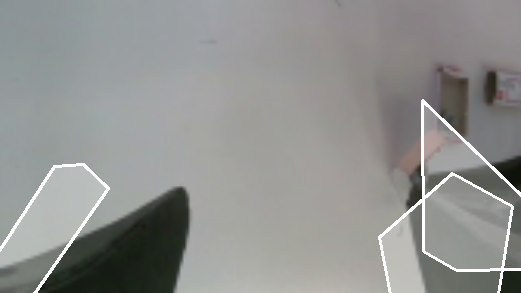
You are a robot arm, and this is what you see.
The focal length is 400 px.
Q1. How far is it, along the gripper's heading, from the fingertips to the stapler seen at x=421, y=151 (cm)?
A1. It's 13.5 centimeters.

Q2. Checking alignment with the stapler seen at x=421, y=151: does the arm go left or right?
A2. Right, I think.

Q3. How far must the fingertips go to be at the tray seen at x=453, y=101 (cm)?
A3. About 33.6 centimeters from the tray seen at x=453, y=101.

